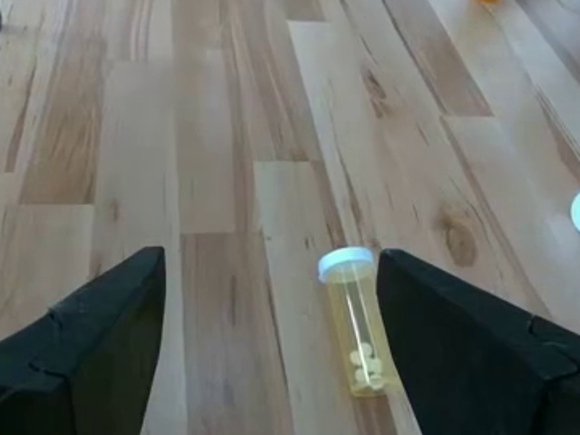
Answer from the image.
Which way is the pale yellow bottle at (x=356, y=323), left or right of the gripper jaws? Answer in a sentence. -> With respect to the fingers, the pale yellow bottle at (x=356, y=323) is located on the right.
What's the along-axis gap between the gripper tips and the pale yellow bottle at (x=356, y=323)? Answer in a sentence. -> In the gripper's forward direction, the gap from the tips to the pale yellow bottle at (x=356, y=323) measures 11.4 cm.
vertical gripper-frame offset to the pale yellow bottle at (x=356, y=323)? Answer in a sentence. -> Aligning the fingers with the pale yellow bottle at (x=356, y=323), as seen in the wrist camera, takes a vertical move of 9.1 cm down.
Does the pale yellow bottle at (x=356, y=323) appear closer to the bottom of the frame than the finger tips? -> Yes.
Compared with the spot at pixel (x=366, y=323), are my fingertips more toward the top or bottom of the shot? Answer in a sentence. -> The fingertips are nearer the top of the shot than the spot at pixel (x=366, y=323).
